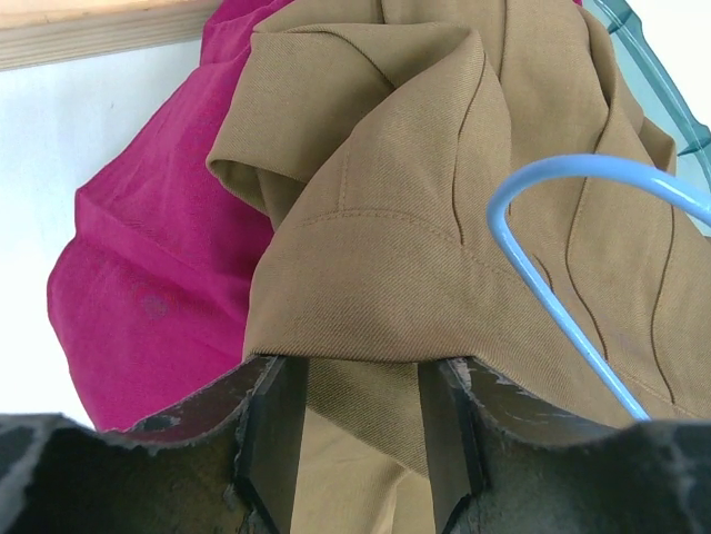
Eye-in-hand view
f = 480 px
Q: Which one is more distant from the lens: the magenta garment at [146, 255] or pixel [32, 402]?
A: pixel [32, 402]
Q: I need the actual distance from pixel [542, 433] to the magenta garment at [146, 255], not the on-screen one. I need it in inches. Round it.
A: 7
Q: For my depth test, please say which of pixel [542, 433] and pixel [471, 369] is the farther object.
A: pixel [471, 369]
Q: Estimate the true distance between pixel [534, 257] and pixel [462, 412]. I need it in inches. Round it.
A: 5
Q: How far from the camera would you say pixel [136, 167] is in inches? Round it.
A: 9
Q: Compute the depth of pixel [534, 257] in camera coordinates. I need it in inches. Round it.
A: 7
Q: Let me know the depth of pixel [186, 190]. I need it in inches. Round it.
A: 8
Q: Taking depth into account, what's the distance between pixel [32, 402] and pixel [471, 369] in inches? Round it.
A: 11
